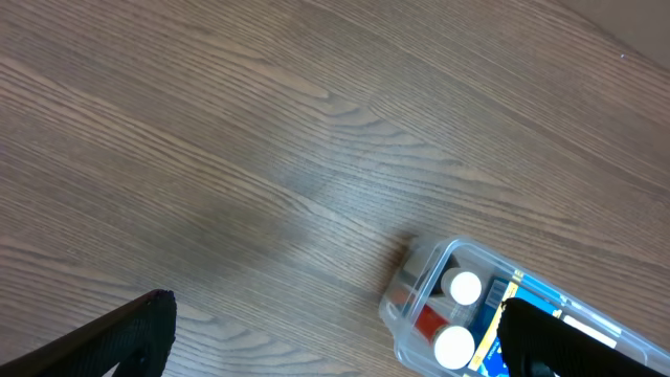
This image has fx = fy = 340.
Tell me the distance from the viewpoint to the spot at column 647, row 211. Give it in cm.
47.7

Tell me how far into the scene the spot at column 401, row 161 sits, measured from the camera. Give it in cm.
41.1

In three-dimensional space, how far apart are the spot at column 254, row 113 and the spot at column 431, row 243 in cm?
25.4

How far is the spot at column 254, row 113 from where the picture was taken in cm?
38.0

Estimate the distance from the camera to the spot at column 306, row 22. Give it in cm.
39.0

